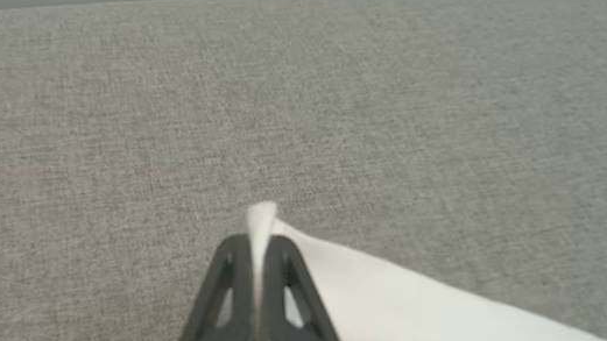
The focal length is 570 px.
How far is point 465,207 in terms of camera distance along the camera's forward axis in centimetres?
18.5

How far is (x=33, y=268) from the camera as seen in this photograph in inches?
5.77

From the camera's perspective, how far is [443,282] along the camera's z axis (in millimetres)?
167

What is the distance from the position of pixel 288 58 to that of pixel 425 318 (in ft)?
0.35

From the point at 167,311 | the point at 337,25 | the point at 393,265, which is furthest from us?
the point at 337,25

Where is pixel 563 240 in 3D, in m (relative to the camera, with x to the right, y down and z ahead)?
(0.083, 0.023, 0.185)

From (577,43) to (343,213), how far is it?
15.0 centimetres

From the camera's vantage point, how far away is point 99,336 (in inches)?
5.47

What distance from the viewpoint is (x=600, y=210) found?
196 mm

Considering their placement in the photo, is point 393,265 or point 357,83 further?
point 357,83

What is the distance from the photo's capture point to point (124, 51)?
20.5 cm

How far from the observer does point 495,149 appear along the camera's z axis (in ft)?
0.67

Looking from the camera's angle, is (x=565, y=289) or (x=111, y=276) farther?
(x=565, y=289)

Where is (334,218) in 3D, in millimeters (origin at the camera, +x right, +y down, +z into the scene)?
(10, 15, 174)

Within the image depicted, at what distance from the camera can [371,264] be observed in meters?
0.17

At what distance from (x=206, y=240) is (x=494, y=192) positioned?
96 mm

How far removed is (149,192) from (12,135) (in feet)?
0.16

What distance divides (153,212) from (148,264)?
1.7 cm

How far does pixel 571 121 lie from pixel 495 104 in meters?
0.03

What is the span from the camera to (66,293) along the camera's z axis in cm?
14.4

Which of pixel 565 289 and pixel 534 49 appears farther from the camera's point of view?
pixel 534 49

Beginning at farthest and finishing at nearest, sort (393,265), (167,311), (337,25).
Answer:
(337,25)
(393,265)
(167,311)

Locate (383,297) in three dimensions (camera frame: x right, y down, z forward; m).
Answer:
(0.023, 0.036, 0.162)
